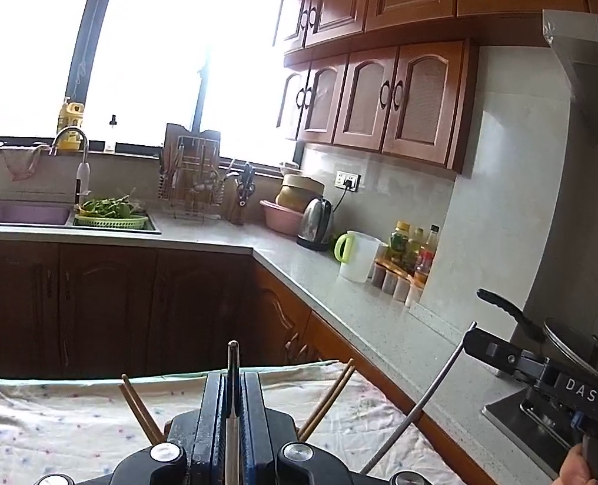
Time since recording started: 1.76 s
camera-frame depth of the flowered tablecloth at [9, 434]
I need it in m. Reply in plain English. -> Seen from the camera, the flowered tablecloth at [9, 434] lies at a depth of 0.32 m.
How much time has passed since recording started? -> 1.76 s
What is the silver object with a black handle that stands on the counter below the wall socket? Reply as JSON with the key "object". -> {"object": "electric kettle"}
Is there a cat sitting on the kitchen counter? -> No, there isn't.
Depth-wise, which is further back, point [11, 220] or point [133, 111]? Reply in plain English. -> Between point [133, 111] and point [11, 220], the one that lies farther from the camera is point [133, 111].
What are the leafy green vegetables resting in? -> The leafy green vegetables are in a green basket by the sink.
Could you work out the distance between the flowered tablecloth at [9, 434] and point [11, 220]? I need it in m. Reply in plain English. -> Point [11, 220] lies at a distance from the flowered tablecloth at [9, 434] of about 1.29 m.
